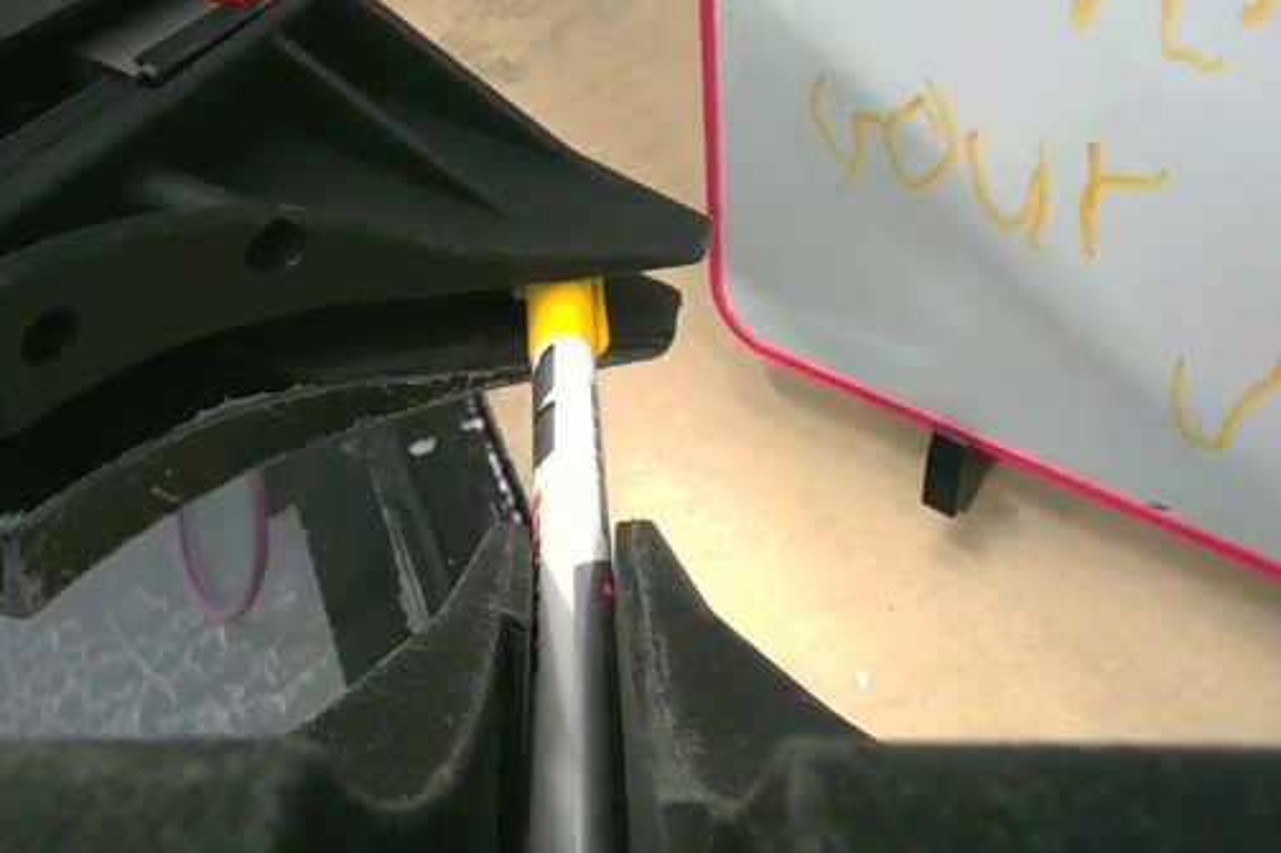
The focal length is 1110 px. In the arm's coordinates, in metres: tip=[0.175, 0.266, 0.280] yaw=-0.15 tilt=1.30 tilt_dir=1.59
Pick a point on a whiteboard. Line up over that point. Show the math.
Whiteboard: pixel (1180, 64)
Where the gripper would land: (1001, 718)
Gap right in the picture ≈ 0.087 m
Gap up in the picture ≈ 0.133 m
Picture right, in the arm's axes = (cos(yaw), sin(yaw)) = (cos(-0.15), sin(-0.15)) = (0.989, -0.149)
Picture up, in the arm's axes = (-sin(yaw), cos(yaw)) = (0.149, 0.989)
Move = gap right * picture right + gap up * picture up = 0.087 * (0.989, -0.149) + 0.133 * (0.149, 0.989) = (0.106, 0.119) m
Target = tip + move = (0.175, 0.266) + (0.106, 0.119) = (0.281, 0.385) m
Length of the move = sqrt(0.106^2 + 0.119^2) = 0.159 m
Lined up before moving (within 0.02 m)? 0.159 >= 0.02, so no
